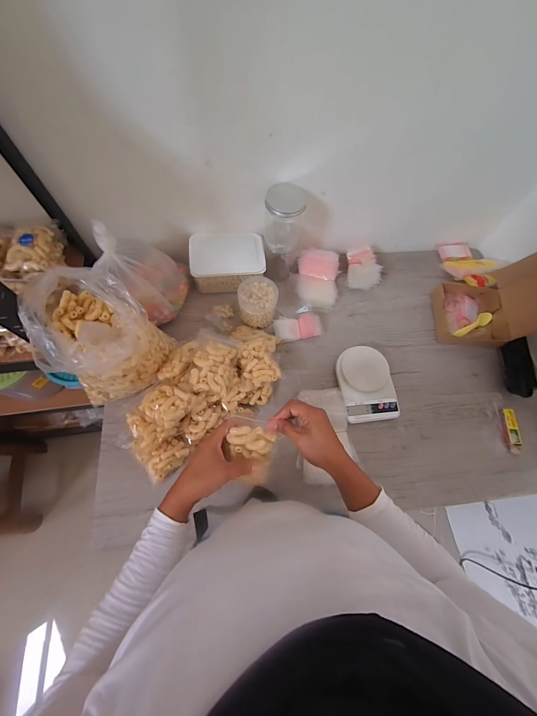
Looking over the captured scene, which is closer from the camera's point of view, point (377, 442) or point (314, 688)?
point (314, 688)

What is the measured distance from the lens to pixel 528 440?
2.262 ft

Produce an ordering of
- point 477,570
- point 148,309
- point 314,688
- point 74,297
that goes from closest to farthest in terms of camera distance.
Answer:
point 314,688 → point 74,297 → point 148,309 → point 477,570

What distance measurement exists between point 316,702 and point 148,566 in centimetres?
27.2

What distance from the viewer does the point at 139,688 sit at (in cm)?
18.2

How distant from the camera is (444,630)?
0.205 m

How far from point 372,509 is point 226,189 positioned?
0.672 m

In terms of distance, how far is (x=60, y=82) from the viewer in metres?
0.481

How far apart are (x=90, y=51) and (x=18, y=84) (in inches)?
4.87

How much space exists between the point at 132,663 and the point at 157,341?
0.478 m

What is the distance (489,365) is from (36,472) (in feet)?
5.330

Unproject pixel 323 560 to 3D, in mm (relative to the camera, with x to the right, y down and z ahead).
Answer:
(49, 180, 262)

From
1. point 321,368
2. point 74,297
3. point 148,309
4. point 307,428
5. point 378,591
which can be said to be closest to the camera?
point 378,591

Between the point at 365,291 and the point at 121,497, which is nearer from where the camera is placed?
the point at 121,497

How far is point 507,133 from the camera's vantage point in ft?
2.325

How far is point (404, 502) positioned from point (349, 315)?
0.459m

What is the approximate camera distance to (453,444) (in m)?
0.684

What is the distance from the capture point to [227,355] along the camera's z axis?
625mm

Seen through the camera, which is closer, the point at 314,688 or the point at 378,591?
the point at 314,688

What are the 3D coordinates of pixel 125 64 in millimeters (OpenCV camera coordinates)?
(-240, -492, 493)

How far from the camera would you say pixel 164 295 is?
0.680 metres

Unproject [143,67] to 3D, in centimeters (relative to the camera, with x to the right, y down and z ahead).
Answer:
(-21.2, -49.4, 50.1)

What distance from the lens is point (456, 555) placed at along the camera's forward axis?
1212 millimetres
